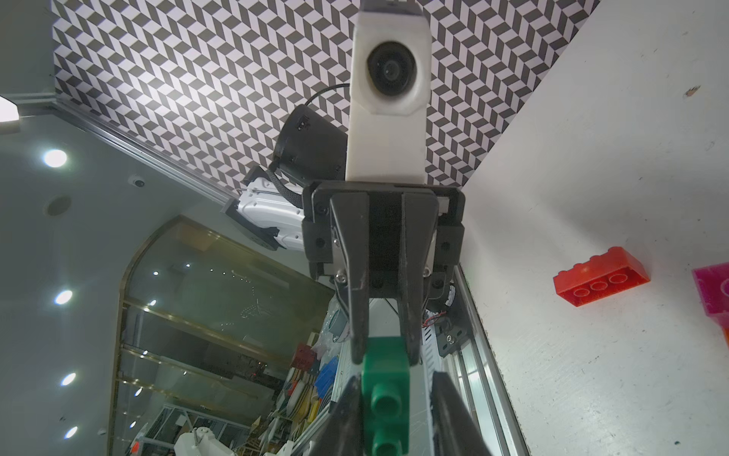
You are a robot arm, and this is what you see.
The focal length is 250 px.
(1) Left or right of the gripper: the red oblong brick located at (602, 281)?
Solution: right
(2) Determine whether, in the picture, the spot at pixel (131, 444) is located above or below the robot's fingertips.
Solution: below
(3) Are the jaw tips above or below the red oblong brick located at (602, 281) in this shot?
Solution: below
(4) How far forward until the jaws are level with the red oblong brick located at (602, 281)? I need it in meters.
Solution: 0.124
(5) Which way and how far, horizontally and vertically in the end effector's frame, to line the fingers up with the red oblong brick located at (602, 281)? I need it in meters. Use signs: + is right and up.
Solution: [0.187, -0.043]
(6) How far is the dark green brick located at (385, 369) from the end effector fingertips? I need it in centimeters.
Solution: 1.9
